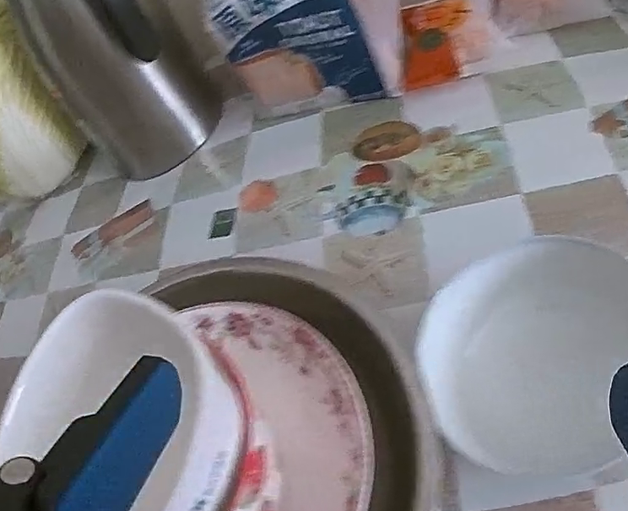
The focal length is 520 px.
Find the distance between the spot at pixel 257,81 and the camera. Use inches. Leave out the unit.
15.4
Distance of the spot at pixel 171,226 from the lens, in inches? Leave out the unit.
16.1
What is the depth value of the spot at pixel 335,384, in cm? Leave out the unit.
24.1
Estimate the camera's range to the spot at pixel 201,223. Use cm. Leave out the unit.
39.7
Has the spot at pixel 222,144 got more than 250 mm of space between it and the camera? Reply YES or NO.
YES
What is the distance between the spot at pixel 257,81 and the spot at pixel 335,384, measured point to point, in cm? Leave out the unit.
25.4
